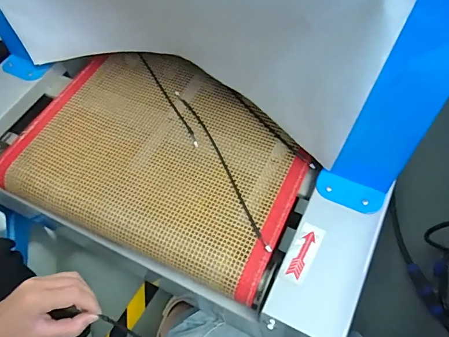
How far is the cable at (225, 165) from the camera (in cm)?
50.4
